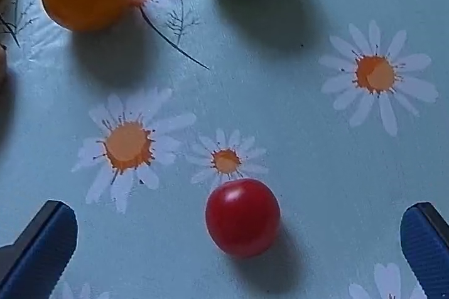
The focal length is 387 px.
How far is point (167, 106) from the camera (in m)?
0.202
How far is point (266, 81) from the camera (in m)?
0.201
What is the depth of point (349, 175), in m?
0.174
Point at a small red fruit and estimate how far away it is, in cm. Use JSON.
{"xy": [242, 217], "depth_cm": 14.7}
